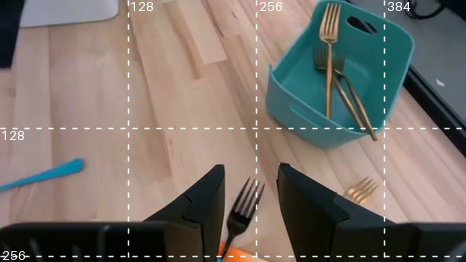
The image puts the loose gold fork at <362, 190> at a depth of 29.8 cm.
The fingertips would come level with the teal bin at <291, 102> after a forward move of 17.1 cm.
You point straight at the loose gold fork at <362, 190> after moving 15.6 cm right and 11.8 cm down.
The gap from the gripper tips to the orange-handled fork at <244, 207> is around 18.8 cm.
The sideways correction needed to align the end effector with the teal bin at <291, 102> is 5.9 cm right.
